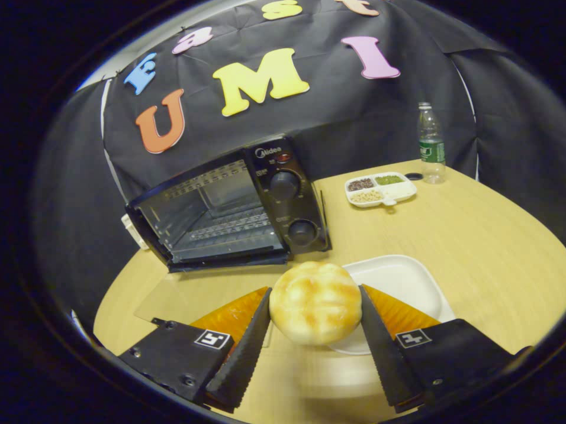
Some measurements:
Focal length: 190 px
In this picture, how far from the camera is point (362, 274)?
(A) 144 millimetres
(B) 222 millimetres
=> (B) 222 millimetres
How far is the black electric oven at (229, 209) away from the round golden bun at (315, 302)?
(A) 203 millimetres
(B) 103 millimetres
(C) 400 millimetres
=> (C) 400 millimetres
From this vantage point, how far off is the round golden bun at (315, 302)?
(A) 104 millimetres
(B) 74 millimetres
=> (A) 104 millimetres
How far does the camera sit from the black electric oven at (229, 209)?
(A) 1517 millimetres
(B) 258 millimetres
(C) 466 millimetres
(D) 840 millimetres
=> (C) 466 millimetres
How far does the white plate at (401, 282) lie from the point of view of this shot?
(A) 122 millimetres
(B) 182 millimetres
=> (B) 182 millimetres
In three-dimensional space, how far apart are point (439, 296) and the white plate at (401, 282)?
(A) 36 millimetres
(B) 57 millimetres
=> (B) 57 millimetres
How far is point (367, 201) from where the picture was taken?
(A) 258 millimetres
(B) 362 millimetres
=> (B) 362 millimetres
